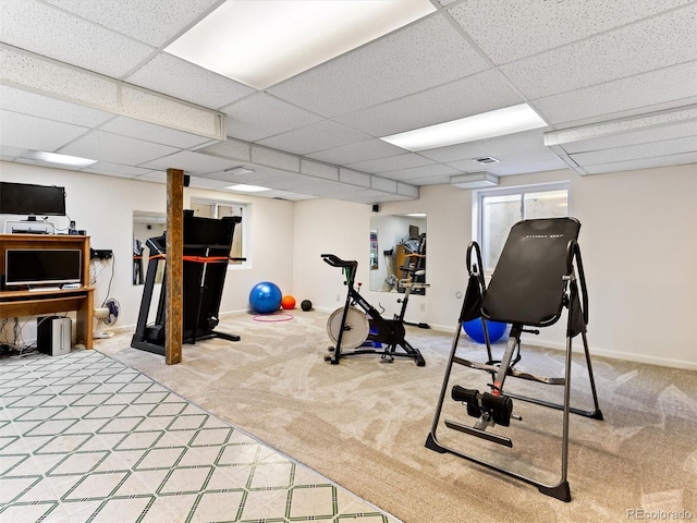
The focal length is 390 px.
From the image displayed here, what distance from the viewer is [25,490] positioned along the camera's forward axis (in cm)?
204

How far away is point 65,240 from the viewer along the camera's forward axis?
15.6 ft

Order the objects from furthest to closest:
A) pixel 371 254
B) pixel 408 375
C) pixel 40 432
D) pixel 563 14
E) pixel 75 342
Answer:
pixel 371 254, pixel 75 342, pixel 408 375, pixel 40 432, pixel 563 14

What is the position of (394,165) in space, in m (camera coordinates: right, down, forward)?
(0.59, -1.22, 4.92)

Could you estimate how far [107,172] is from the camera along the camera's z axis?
5.41 meters

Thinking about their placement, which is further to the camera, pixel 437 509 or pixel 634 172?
pixel 634 172

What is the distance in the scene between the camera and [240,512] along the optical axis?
1889 mm

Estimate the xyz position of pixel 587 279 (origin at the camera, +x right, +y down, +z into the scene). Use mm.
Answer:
(3127, 235, 5066)

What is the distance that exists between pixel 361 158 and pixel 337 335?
213 centimetres

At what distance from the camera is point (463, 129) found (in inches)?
138

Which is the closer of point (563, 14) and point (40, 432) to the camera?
point (563, 14)

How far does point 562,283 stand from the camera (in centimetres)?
239

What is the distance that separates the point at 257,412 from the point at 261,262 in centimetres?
528

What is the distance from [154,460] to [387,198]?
5.12 meters

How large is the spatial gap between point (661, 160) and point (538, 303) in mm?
3137

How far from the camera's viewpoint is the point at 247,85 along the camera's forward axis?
2.59 m

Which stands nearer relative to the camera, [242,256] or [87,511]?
[87,511]

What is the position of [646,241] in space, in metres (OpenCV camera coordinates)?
(3.55, -0.24, 4.61)

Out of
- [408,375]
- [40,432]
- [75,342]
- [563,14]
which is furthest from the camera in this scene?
[75,342]

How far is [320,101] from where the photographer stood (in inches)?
112

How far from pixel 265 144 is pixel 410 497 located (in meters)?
3.38

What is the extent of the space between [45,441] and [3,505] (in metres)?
0.69

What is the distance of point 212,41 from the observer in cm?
207
